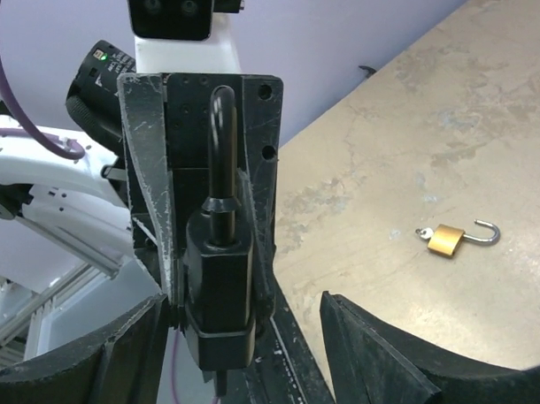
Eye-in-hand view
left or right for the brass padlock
Horizontally, the brass padlock is offset from the gripper to the right.
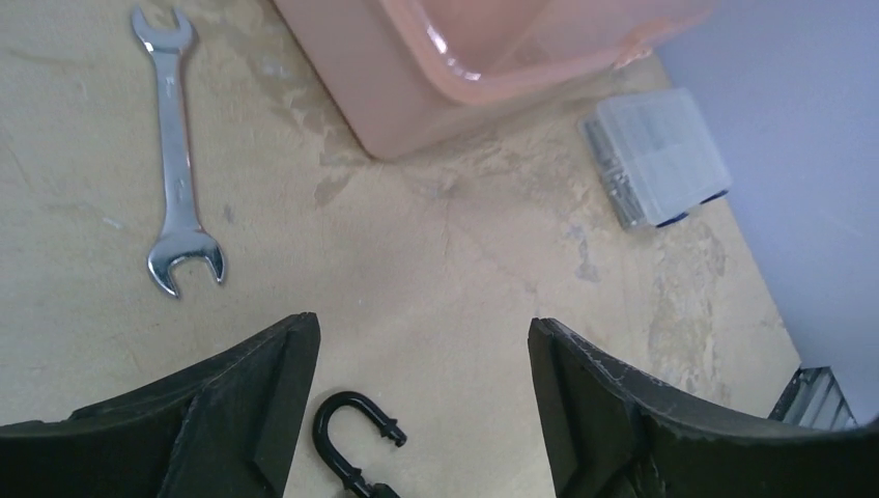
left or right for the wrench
Horizontally, the wrench is offset from the gripper to the left.
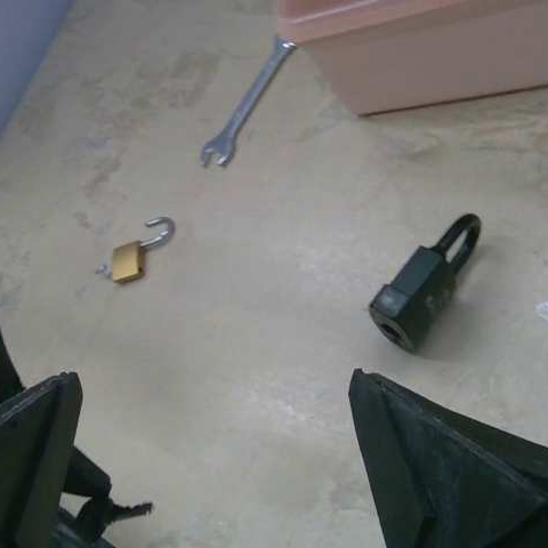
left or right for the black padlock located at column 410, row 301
Horizontally, the black padlock located at column 410, row 301 is offset from the gripper to the right.
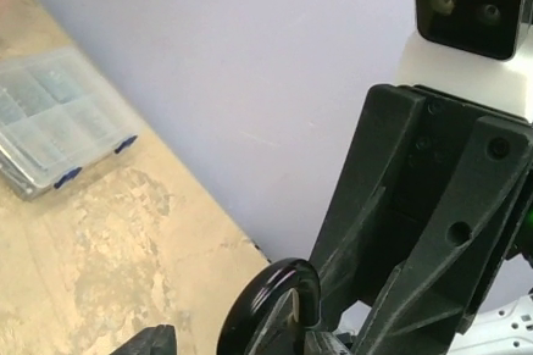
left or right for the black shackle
Horizontally, the black shackle is offset from the gripper to the right.
